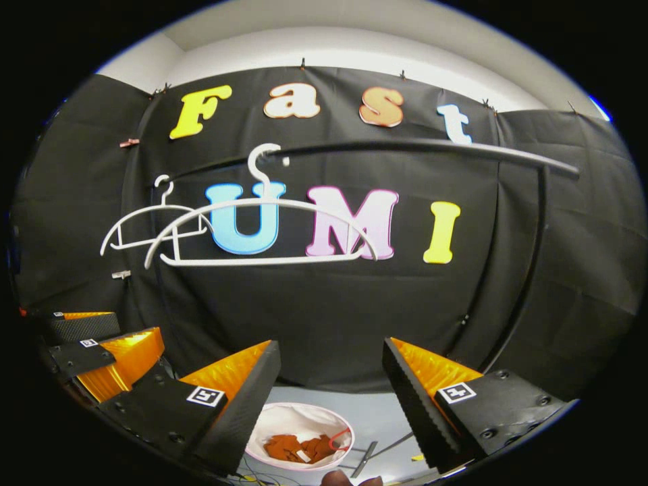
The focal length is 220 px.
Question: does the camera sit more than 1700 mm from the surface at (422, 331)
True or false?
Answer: false

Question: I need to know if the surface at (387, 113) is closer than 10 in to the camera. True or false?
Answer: false

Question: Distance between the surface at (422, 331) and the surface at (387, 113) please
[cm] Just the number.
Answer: 122.3

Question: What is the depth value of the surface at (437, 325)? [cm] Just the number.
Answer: 94.9

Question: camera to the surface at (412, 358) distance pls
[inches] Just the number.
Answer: 4.1

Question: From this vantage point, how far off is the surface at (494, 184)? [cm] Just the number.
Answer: 83.6

